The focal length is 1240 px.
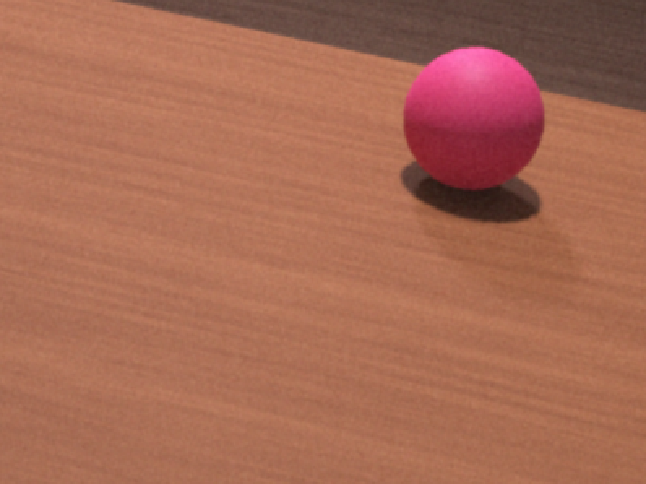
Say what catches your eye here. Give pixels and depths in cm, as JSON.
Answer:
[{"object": "ball", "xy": [473, 119], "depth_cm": 55.5}]

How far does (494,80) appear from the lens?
55.9 centimetres

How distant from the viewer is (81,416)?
0.398 metres

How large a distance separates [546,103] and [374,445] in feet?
1.192

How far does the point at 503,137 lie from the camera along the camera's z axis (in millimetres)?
558

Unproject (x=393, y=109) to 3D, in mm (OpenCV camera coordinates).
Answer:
(38, -72, 675)

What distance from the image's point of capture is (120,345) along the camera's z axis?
1.432 feet

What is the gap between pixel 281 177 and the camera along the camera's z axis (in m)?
0.577

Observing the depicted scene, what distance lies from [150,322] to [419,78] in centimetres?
19.7

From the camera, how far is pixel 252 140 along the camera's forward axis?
60.9 centimetres

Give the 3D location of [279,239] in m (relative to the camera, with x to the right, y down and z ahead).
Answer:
(-0.018, -0.001, 0.524)

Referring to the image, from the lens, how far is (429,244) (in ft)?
1.775

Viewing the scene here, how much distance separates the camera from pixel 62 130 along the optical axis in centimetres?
58.5
